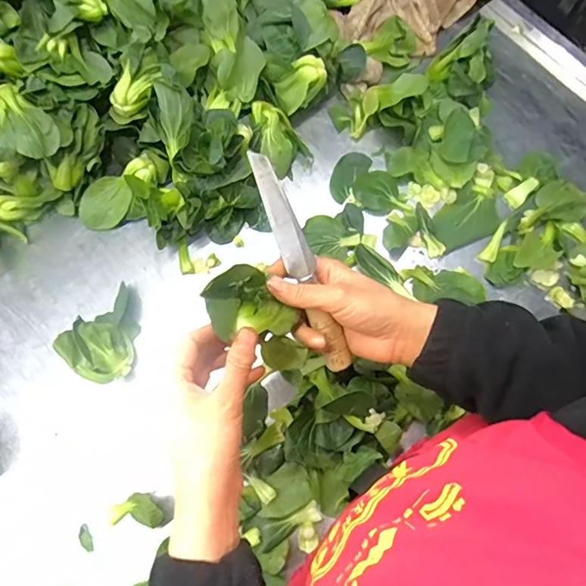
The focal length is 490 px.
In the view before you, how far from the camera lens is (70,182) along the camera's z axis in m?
0.586

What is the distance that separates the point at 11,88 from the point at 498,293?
59.2 centimetres

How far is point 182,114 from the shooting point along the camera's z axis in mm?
565

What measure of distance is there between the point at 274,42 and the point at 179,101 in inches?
6.38

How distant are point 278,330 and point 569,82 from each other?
567mm

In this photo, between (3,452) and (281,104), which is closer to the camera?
(3,452)

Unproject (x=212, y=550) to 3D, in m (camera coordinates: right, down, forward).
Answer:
(-0.054, 0.172, 0.325)

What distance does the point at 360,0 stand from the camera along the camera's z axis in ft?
2.086

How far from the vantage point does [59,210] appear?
2.050 ft

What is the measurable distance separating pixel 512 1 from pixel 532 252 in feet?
1.207

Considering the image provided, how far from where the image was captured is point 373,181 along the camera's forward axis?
1.999 feet

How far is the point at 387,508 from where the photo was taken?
295 mm

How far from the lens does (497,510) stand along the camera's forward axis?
231 millimetres

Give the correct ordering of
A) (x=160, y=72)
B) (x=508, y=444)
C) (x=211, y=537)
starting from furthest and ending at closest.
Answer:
1. (x=160, y=72)
2. (x=211, y=537)
3. (x=508, y=444)

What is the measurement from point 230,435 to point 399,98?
1.467 feet

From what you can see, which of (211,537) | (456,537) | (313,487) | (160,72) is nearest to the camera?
(456,537)

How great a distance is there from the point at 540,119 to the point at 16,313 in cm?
71.4

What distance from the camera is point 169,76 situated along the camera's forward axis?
561 mm

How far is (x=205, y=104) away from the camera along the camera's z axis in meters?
0.631

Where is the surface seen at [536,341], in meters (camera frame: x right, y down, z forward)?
(0.184, 0.037, 0.368)

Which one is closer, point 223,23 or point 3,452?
point 3,452

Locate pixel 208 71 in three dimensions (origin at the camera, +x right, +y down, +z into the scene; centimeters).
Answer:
(-11.0, -28.8, 63.2)

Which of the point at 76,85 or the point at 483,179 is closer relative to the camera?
the point at 76,85
